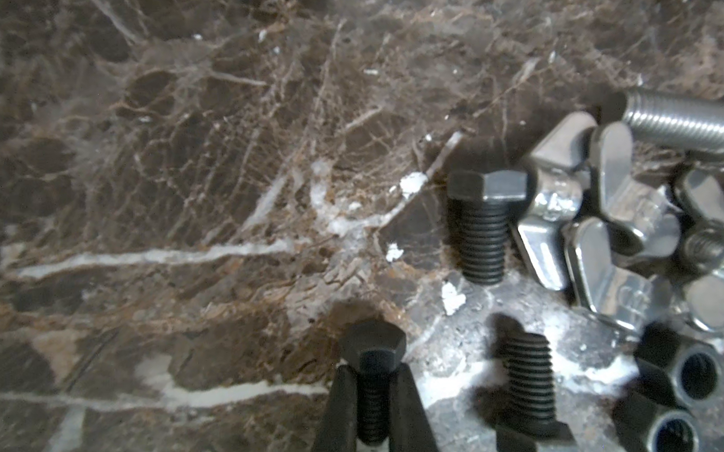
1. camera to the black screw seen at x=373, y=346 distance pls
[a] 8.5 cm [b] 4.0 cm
a
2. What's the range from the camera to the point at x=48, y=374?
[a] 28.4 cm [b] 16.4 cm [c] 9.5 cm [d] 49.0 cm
c
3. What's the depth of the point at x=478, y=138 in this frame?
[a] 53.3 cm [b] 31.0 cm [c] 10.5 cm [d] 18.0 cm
c
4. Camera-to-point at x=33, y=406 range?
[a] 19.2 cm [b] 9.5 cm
b
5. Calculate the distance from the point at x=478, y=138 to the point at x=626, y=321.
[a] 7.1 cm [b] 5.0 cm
a
